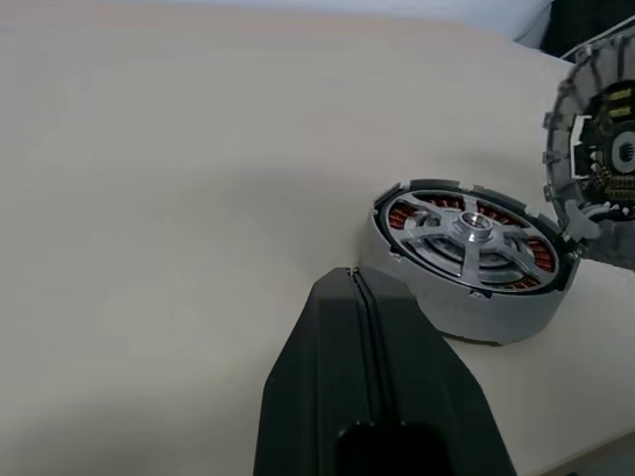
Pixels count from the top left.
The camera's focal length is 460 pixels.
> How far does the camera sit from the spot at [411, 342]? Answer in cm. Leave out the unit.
6.8
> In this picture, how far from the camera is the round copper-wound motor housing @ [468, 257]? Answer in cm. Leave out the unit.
18.8
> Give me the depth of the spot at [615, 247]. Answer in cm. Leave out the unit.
16.7
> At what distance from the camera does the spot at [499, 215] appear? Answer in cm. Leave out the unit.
22.2
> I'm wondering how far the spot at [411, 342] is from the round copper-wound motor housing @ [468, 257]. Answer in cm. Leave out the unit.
12.9
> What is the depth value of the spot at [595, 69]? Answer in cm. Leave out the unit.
16.4
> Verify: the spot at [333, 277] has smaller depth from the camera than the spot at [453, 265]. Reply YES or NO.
YES
